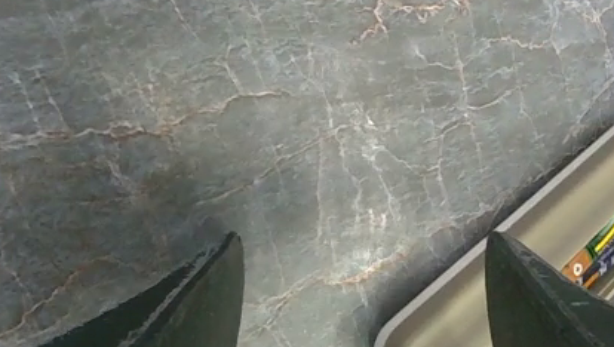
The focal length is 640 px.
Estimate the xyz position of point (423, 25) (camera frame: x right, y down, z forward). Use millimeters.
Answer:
(32, -40, 172)

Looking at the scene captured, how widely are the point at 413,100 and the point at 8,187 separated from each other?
3.95 inches

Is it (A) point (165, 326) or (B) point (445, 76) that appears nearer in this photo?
(A) point (165, 326)

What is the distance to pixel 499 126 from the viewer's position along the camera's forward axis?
0.193 m

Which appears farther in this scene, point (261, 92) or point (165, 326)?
point (261, 92)

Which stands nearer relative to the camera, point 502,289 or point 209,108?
point 502,289

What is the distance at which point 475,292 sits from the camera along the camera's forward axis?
175mm

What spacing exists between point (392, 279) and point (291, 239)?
0.036 meters

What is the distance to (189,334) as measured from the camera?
105 mm

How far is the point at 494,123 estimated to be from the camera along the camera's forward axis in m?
0.192

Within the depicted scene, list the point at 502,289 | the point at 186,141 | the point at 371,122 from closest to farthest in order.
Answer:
1. the point at 502,289
2. the point at 186,141
3. the point at 371,122

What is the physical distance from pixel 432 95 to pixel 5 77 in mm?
105

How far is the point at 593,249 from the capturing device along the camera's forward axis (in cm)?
19.3

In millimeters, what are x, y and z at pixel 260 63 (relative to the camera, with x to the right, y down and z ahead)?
(-10, -26, 151)

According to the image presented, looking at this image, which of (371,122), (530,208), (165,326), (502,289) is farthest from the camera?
(530,208)

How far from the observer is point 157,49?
0.455ft

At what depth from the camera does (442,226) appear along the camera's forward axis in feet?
0.617

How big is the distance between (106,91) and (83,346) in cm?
6.2

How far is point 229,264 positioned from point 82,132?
1.57 inches

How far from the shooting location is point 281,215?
0.160 metres

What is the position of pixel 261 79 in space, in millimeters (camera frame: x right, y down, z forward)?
(-10, -22, 151)

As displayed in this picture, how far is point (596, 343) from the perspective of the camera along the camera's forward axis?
81 millimetres
